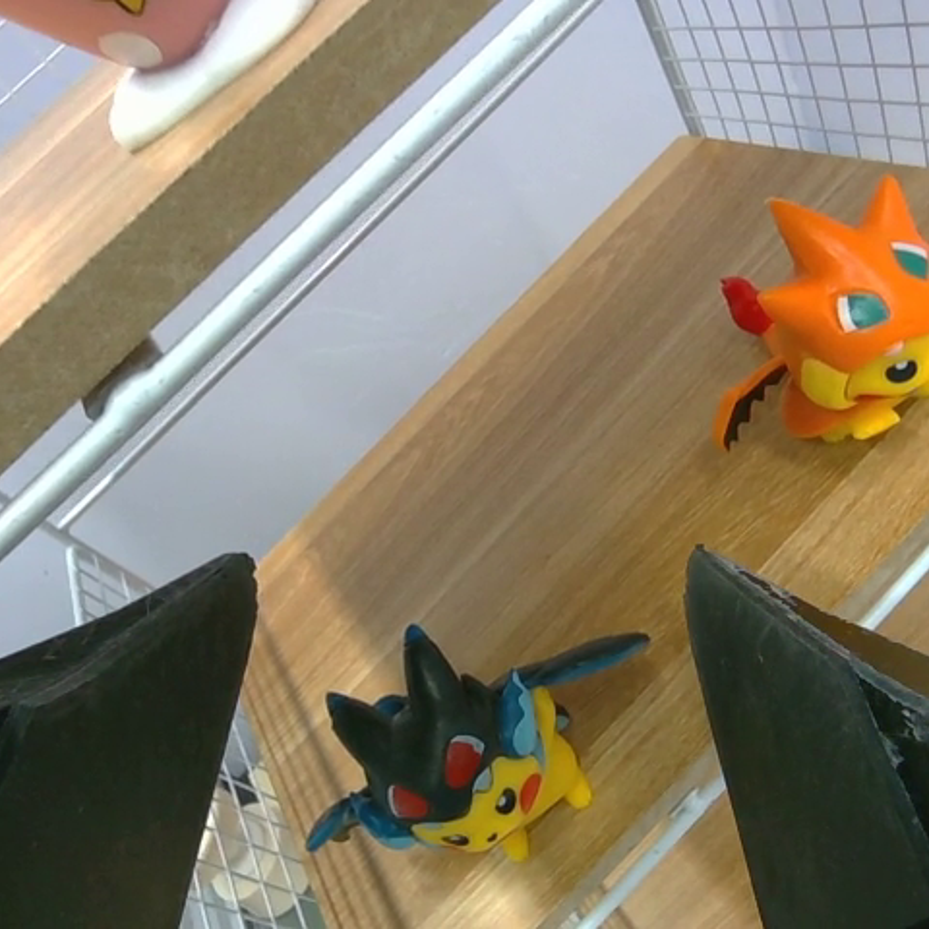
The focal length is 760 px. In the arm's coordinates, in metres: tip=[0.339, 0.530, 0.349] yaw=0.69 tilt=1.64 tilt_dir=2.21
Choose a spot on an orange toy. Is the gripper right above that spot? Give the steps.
Orange toy: at (864, 333)
Spot straight below the gripper: (464, 567)
Gap right in the picture ~ 0.088 m
Gap up in the picture ~ 0.058 m
Picture right, in the arm's axes = (cos(yaw), sin(yaw)) = (cos(0.69), sin(0.69)) = (0.771, 0.637)
Picture up, in the arm's axes = (-sin(yaw), cos(yaw)) = (-0.637, 0.771)
Move = gap right * picture right + gap up * picture up = 0.088 * (0.771, 0.637) + 0.058 * (-0.637, 0.771) = (0.031, 0.101) m
New position = tip + move = (0.339, 0.530) + (0.031, 0.101) = (0.370, 0.631) m
Length of the move = sqrt(0.031**2 + 0.101**2) = 0.106 m
Lined up (within 0.02 m)? 0.106 >= 0.02, so no
